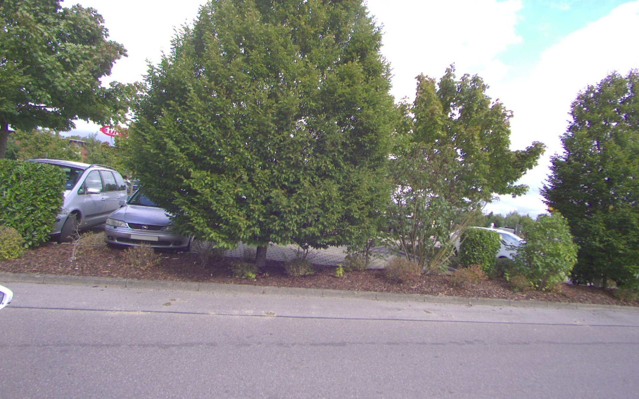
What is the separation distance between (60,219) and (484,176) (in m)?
11.9

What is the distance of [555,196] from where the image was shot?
9.10 meters

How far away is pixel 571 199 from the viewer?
9175 mm

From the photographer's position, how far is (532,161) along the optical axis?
11.7 meters

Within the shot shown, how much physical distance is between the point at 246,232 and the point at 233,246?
1.00 feet

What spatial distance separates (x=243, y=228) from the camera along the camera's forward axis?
4.76 metres

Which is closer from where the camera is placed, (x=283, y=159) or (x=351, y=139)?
(x=283, y=159)

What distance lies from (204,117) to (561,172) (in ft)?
30.1

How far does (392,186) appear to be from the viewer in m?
5.99

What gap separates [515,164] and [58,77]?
46.5 feet

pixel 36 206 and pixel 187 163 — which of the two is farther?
pixel 36 206

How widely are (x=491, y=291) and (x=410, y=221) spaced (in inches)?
93.6

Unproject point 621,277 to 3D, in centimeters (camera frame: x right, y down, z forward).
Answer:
(797, 176, 871)

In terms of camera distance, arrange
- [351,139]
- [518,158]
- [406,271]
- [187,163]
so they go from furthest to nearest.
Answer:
[518,158], [406,271], [351,139], [187,163]

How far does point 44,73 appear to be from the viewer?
26.1 ft

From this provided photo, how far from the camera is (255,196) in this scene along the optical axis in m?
4.80

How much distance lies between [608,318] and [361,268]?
5.03 meters

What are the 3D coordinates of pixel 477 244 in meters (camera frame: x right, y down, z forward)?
(3.84, 0.86, 8.06)

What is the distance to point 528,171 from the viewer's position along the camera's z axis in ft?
38.6

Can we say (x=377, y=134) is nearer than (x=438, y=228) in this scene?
Yes

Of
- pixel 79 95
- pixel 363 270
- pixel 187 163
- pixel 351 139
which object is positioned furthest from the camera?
pixel 79 95

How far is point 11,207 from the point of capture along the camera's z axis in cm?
527

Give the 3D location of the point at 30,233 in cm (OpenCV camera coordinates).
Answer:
(-484, 41, 547)
